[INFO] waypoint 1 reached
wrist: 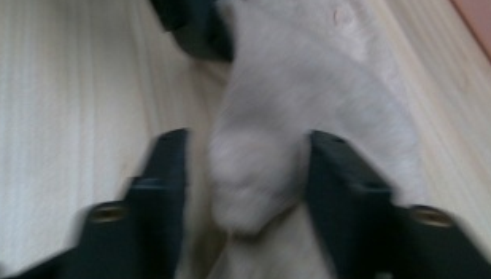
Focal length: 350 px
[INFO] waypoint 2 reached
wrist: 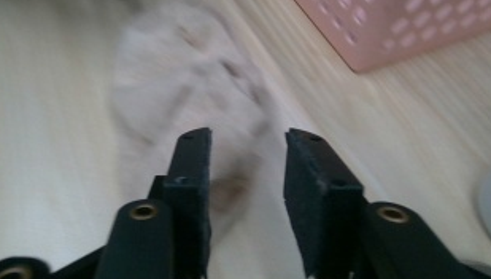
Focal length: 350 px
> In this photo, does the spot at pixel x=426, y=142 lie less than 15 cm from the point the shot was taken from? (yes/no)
no
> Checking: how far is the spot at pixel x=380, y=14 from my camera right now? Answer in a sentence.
The distance from the camera to the spot at pixel x=380, y=14 is 18.2 cm.
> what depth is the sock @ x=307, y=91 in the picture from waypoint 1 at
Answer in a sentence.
The camera depth at the sock @ x=307, y=91 in the picture from waypoint 1 is 11.2 cm.
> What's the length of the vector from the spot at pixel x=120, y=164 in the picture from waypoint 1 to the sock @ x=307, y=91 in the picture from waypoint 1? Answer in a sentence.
Between the spot at pixel x=120, y=164 in the picture from waypoint 1 and the sock @ x=307, y=91 in the picture from waypoint 1, the distance is 7.3 cm.
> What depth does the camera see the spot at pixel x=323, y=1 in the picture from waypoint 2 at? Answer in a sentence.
The spot at pixel x=323, y=1 in the picture from waypoint 2 appears at a camera distance of 22.3 cm.
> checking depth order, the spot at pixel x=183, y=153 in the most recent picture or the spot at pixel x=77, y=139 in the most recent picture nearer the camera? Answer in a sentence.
Between the spot at pixel x=183, y=153 in the most recent picture and the spot at pixel x=77, y=139 in the most recent picture, the lens is nearest to the spot at pixel x=183, y=153 in the most recent picture.
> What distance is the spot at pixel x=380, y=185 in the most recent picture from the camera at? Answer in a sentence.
The distance from the camera to the spot at pixel x=380, y=185 in the most recent picture is 18.7 cm.
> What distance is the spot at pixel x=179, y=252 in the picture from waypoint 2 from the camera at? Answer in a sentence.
From where the picture was taken, the spot at pixel x=179, y=252 in the picture from waypoint 2 is about 7.5 cm away.
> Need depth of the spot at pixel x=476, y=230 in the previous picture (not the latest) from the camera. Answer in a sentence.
The spot at pixel x=476, y=230 in the previous picture (not the latest) sits 14.8 cm from the camera.
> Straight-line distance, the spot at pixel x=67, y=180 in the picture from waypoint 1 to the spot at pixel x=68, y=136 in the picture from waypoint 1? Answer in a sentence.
In the real scene, the spot at pixel x=67, y=180 in the picture from waypoint 1 and the spot at pixel x=68, y=136 in the picture from waypoint 1 are separated by 1.8 cm, point to point.
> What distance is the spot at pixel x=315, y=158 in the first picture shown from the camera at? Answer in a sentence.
From where the picture was taken, the spot at pixel x=315, y=158 in the first picture shown is about 9.2 cm away.
